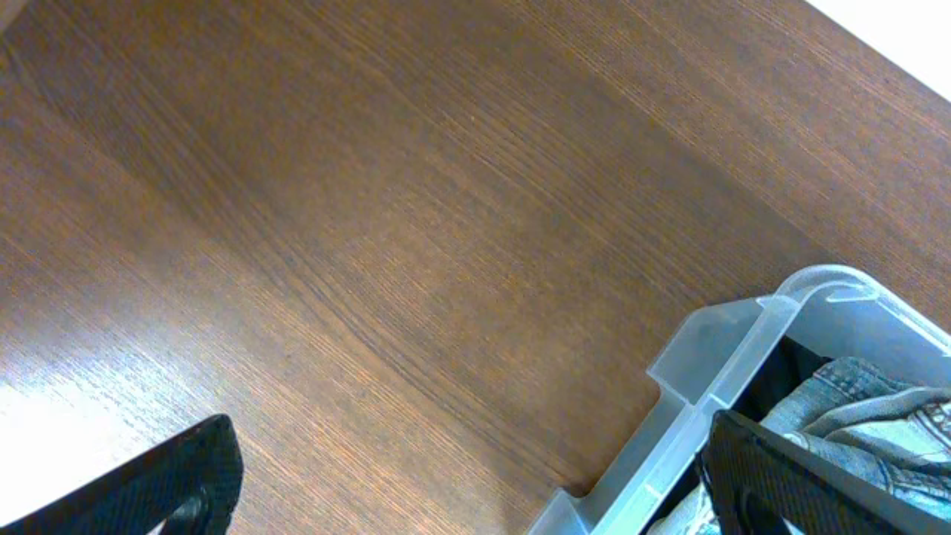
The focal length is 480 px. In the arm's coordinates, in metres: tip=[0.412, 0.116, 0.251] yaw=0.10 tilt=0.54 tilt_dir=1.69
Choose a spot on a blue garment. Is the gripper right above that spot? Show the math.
Blue garment: at (889, 445)
Where the gripper would land: (478, 345)
Error right in the picture ≈ 0.272 m
Error up in the picture ≈ -0.059 m
Picture right, in the arm's axes = (cos(yaw), sin(yaw)) = (cos(0.10), sin(0.10)) = (0.995, 0.100)
Picture up, in the arm's axes = (-sin(yaw), cos(yaw)) = (-0.100, 0.995)
Move = error right × picture right + error up × picture up = 0.272 × (0.995, 0.100) + (-0.059) × (-0.100, 0.995) = (0.277, -0.032) m
Target = tip + move = (0.412, 0.116) + (0.277, -0.032) = (0.689, 0.084) m
Length of the move = √(0.277² + (-0.032)²) = 0.279 m
Lined up (within 0.02 m)? 0.279 ≥ 0.02, so no
